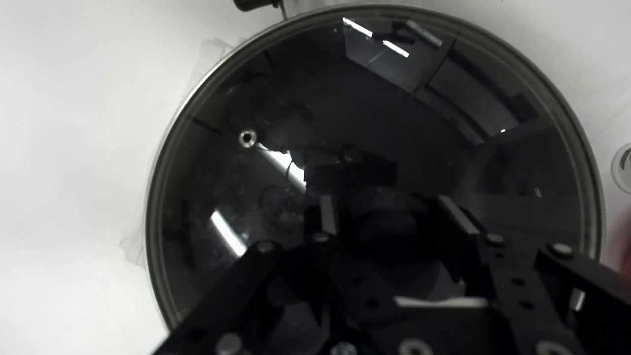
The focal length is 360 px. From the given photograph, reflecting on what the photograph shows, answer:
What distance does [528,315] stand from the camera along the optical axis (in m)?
0.084

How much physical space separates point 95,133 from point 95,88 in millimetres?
37

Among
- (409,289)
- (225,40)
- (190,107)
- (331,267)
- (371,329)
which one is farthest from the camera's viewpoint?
(225,40)

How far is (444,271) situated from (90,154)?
0.293m

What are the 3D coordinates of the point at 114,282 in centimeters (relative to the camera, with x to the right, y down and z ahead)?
(-17.6, 8.9, 31.3)

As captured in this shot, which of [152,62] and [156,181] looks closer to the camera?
[156,181]

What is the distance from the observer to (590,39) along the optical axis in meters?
0.290

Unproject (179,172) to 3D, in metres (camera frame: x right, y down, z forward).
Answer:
(-0.078, -0.004, 0.204)

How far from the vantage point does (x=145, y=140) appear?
303 millimetres

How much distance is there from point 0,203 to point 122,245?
109 millimetres

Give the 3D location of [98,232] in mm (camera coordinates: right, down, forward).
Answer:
(-187, 46, 310)

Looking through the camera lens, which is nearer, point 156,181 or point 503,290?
point 503,290

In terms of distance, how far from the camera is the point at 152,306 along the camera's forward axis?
31.4 cm

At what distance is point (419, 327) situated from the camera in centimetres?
7.8

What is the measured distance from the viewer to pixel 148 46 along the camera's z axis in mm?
297

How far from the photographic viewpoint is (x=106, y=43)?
297 millimetres

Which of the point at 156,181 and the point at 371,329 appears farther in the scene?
the point at 156,181

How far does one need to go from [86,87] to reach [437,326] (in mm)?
326

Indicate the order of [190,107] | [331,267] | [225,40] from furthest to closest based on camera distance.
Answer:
[225,40] → [190,107] → [331,267]

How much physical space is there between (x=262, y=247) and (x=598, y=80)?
318 mm

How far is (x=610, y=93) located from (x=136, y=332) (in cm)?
44.4

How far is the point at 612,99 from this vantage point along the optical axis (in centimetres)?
29.3

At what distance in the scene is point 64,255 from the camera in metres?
0.312
